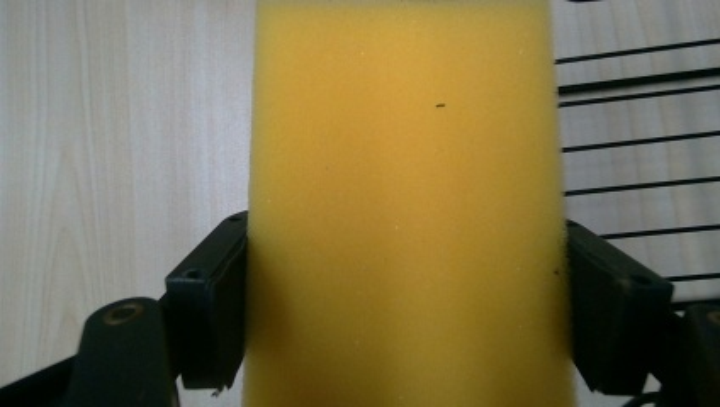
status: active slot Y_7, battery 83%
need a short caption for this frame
Gripper holding a yellow sponge-like block
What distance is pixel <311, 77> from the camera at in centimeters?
about 7.0 centimetres
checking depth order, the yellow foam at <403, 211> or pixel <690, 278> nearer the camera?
the yellow foam at <403, 211>
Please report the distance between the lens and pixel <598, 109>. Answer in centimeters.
about 17.7 centimetres
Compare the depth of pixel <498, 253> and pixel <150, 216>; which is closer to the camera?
pixel <498, 253>
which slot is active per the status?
Y_7
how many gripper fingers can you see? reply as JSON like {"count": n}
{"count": 2}
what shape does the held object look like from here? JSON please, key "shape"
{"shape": "rectangular"}
